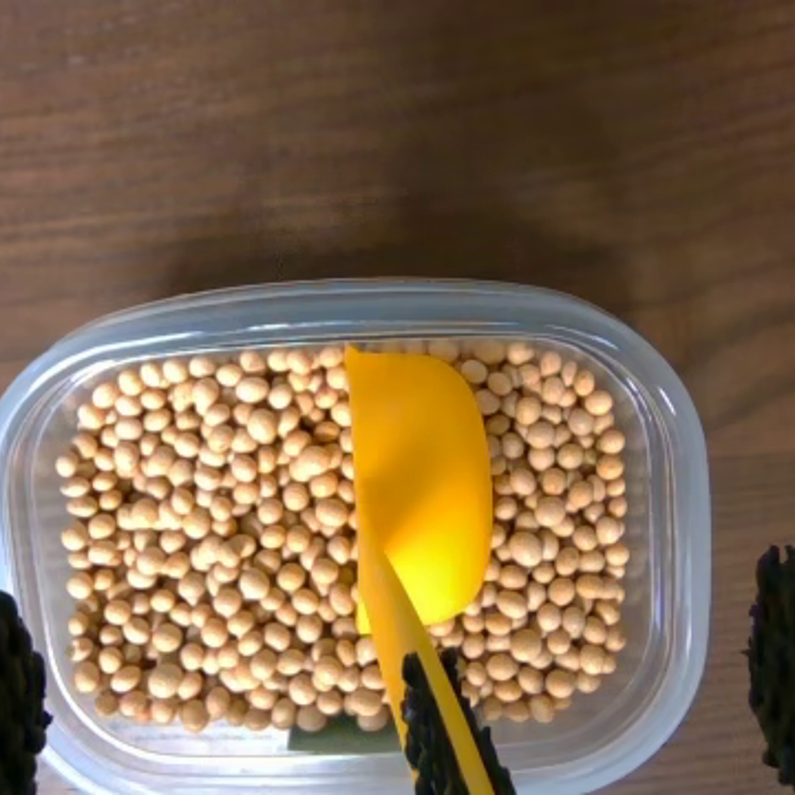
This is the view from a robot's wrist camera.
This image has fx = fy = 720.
- Is the yellow scoop near 418,429 less than 0.1 metres away from the gripper tips or not? Yes or no?
- yes
